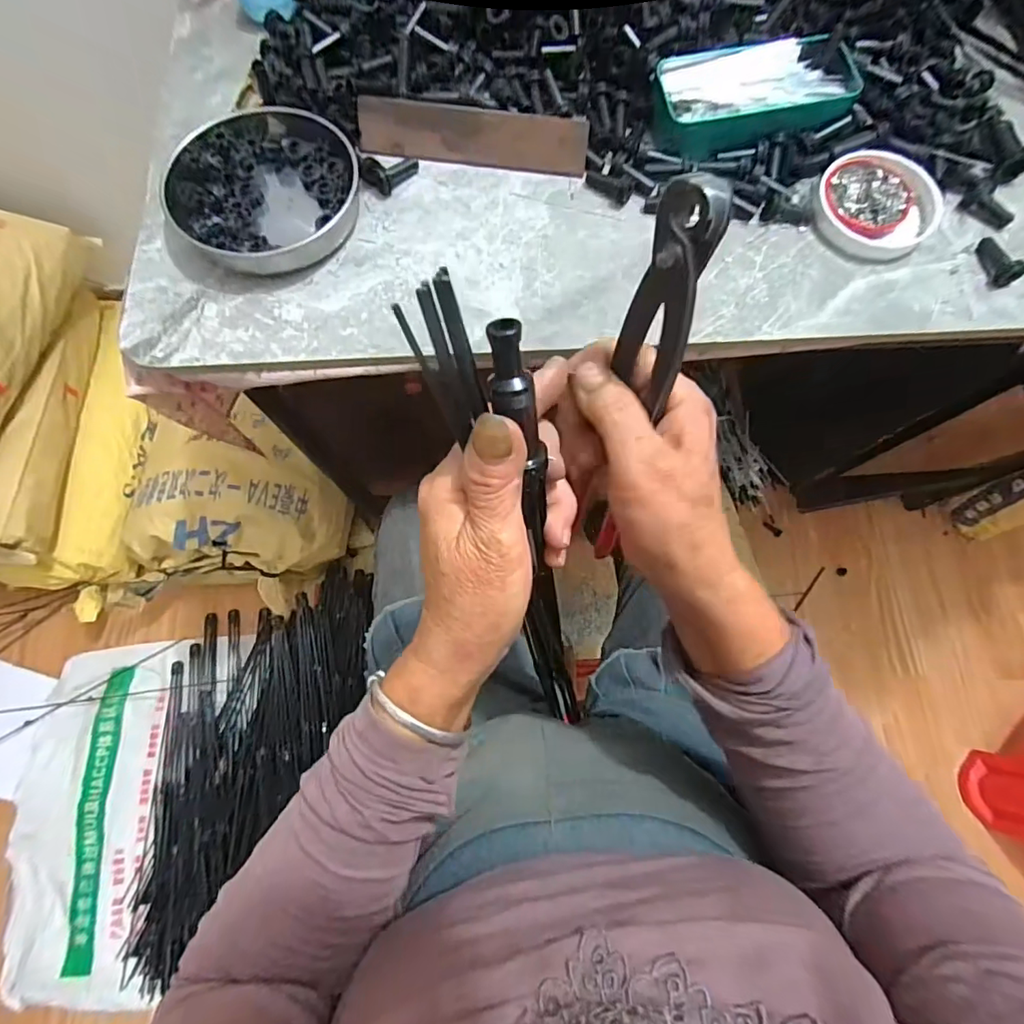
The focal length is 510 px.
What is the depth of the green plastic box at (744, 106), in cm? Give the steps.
Edge pixels: (653, 115), (862, 79)
True span ≈ 16.8 cm
Span in pixels = √((862 − 653)² + (115 − 79)²) = 212 px
Distance from the camera = focal length × true span ÷ span in pixels = 510 × 16.8 ÷ 212 = 40.4 cm
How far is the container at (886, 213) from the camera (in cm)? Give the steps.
Edge pixels: (812, 206), (943, 206)
True span ≈ 10.1 cm
Span in pixels = 943 − 812 = 131 px
Distance from the camera = focal length × true span ÷ span in pixels = 510 × 10.1 ÷ 131 = 39.3 cm
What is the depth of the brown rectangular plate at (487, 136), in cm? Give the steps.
Edge pixels: (359, 124), (587, 149)
True span ≈ 18.2 cm
Span in pixels = √((587 − 359)² + (149 − 124)²) = 229 px
Distance from the camera = focal length × true span ÷ span in pixels = 510 × 18.2 ÷ 229 = 40.5 cm
